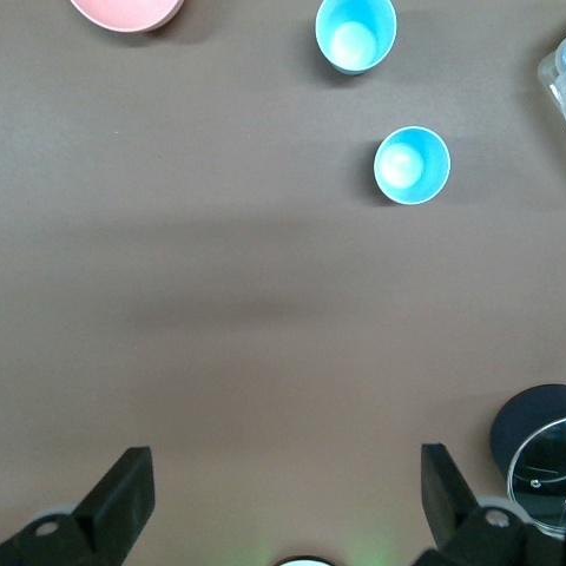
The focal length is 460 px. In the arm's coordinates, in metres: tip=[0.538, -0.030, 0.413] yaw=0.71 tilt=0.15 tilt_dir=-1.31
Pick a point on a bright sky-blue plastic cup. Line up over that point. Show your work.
Bright sky-blue plastic cup: at (412, 162)
Spot straight below the gripper: (328, 249)
Offset right in the image ≈ 0.099 m
Offset up in the image ≈ 0.104 m
Image right, in the arm's axes = (cos(yaw), sin(yaw)) = (cos(0.71), sin(0.71)) = (0.758, 0.652)
Image up, in the arm's axes = (-sin(yaw), cos(yaw)) = (-0.652, 0.758)
Move = offset right × image right + offset up × image up = 0.099 × (0.758, 0.652) + 0.104 × (-0.652, 0.758) = (0.007, 0.143) m
New position = tip + move = (0.538, -0.030) + (0.007, 0.143) = (0.545, 0.113) m
Distance to move = √(0.007² + 0.143²) = 0.143 m
Lined up before moving (within 0.02 m)? 0.143 ≥ 0.02, so no
